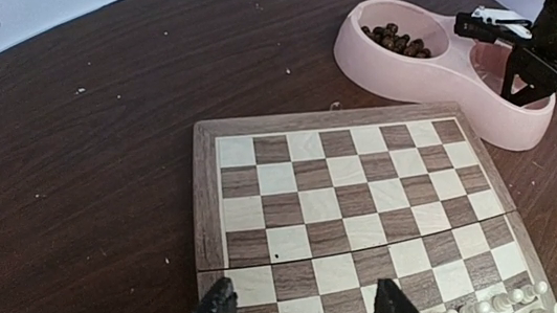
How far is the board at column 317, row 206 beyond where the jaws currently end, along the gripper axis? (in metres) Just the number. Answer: 0.158
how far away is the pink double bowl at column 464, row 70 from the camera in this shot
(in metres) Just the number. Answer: 0.378
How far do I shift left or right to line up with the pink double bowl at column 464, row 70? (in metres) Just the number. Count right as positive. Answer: +0.184
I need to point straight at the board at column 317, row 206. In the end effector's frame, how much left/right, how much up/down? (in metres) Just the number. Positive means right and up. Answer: (+0.010, -0.096)
